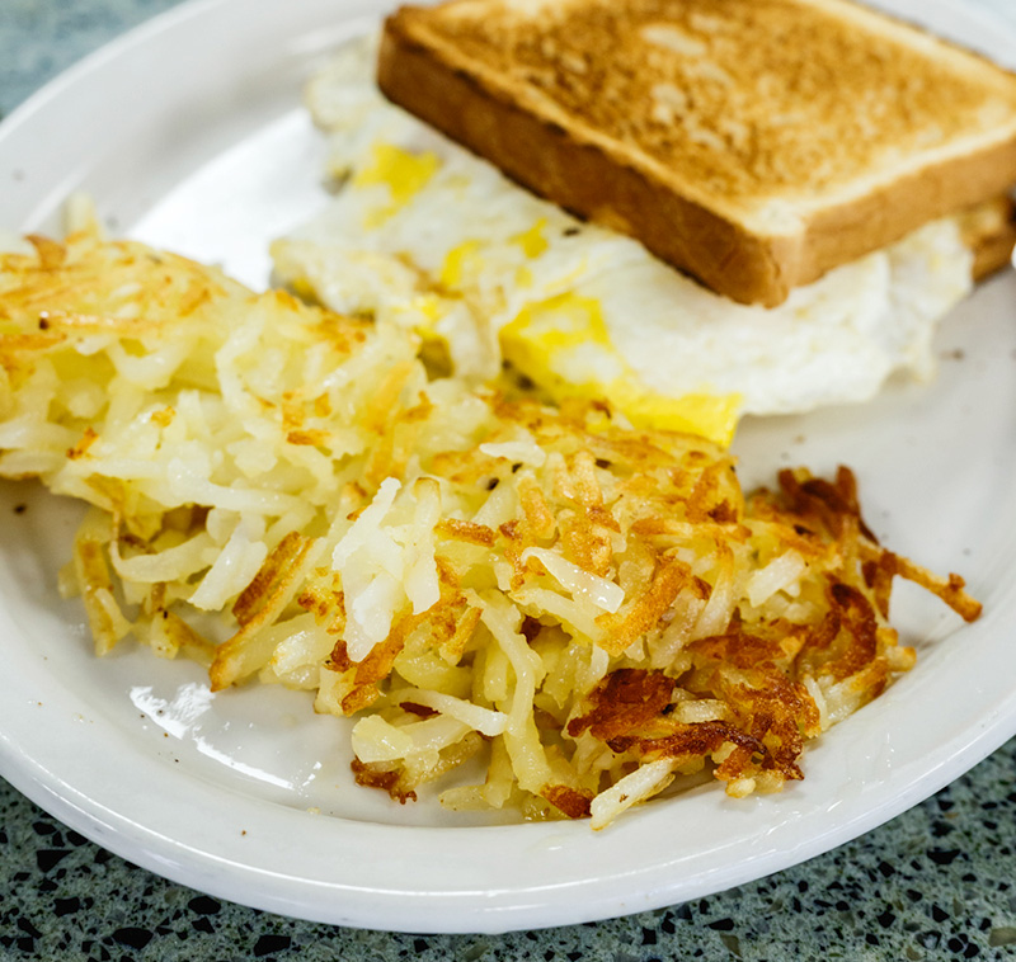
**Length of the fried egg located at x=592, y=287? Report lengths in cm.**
Roughly 13.1 centimetres.

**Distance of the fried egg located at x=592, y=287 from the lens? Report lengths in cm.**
Roughly 32.3 centimetres.

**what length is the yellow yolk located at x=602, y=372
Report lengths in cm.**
Roughly 5.1 centimetres.

